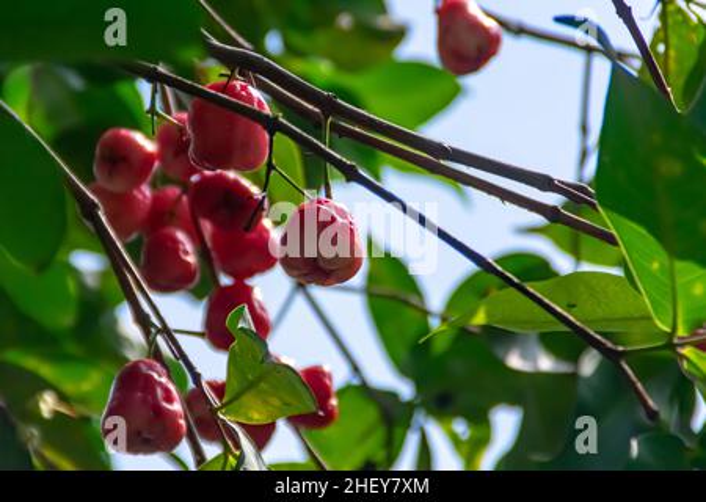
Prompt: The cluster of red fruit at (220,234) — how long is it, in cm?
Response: 16.7

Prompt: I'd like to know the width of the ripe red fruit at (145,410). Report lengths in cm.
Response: 3.3

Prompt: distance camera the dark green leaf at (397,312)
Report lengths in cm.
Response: 121.4

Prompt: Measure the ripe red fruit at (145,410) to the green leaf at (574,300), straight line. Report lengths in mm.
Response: 185

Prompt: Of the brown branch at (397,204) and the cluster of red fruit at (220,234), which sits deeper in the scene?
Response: cluster of red fruit

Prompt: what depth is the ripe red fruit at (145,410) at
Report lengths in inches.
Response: 34.3

